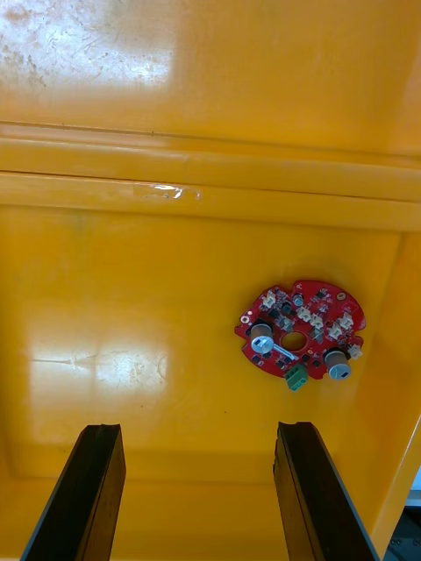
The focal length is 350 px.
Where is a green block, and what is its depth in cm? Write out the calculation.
Position in the image: (296, 377)
Opposite edges: (288, 384), (305, 369)
Apparent size = √((305 - 288)² + (384 - 369)²) = 23 px
Actual size ≈ 1.8 cm
Depth = focal length × actual size / apparent size = 350 × 1.8 / 23 = 27.4 cm
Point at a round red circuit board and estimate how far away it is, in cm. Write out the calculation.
Position in the image: (324, 316)
Opposite edges: (238, 325), (355, 332)
Apparent size = √((355 - 238)² + (332 - 325)²) = 117 px
Actual size ≈ 8.5 cm
Depth = focal length × actual size / apparent size = 350 × 8.5 / 117 = 25.4 cm
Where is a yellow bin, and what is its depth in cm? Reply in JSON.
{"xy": [140, 188], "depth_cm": 15.9}
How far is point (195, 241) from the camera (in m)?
0.235
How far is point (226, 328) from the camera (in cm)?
26.1
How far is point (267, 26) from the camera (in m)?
0.190
